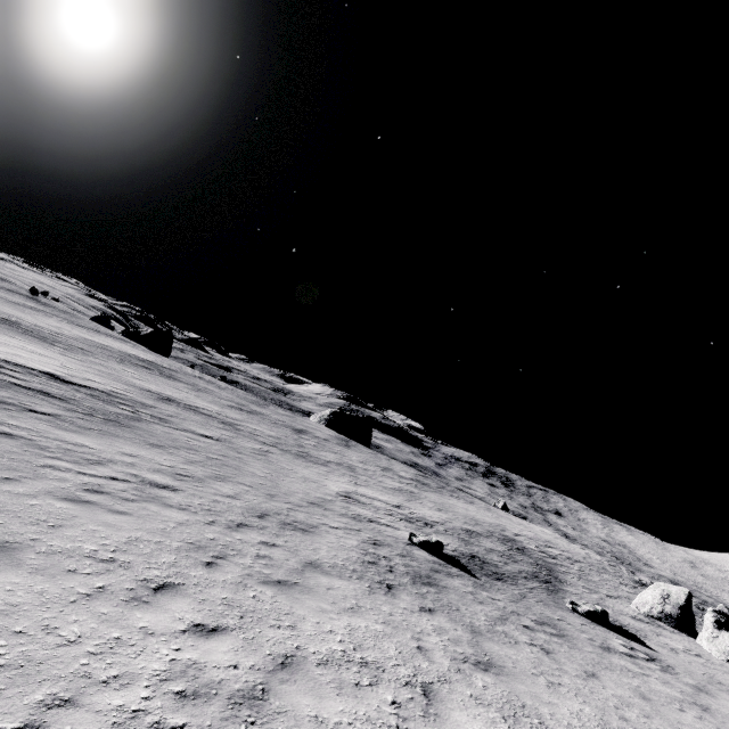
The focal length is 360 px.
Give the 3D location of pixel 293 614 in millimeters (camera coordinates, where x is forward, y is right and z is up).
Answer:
(6113, -1194, -4193)

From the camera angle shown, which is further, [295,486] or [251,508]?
[295,486]

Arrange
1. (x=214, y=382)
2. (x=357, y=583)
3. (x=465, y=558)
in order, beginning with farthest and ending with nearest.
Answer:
(x=214, y=382) > (x=465, y=558) > (x=357, y=583)

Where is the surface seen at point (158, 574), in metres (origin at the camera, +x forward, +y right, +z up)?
(5.68, -3.21, -3.28)

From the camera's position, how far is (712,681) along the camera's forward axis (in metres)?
12.1

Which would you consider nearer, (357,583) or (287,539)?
(357,583)

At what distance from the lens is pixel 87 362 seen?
92.3 feet

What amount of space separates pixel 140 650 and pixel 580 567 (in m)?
32.6

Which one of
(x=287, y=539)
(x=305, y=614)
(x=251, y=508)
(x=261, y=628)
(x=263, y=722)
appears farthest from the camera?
(x=251, y=508)

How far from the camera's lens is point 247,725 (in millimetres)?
3537

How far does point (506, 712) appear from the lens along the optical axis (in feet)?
18.2

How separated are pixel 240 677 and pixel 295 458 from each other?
68.9ft

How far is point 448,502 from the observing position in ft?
114

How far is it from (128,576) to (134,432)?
419 inches

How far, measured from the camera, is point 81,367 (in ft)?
81.3

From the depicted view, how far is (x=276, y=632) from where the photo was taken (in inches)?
212

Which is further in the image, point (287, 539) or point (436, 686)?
point (287, 539)

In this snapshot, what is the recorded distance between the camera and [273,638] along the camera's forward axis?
520 cm

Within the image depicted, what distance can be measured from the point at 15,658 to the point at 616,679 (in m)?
12.0

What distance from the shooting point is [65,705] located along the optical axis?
3.07m

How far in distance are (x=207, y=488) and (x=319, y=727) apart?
874 centimetres

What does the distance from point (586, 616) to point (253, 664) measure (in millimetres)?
15443

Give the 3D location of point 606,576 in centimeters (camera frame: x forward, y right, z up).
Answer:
(2784, 1849, -1623)
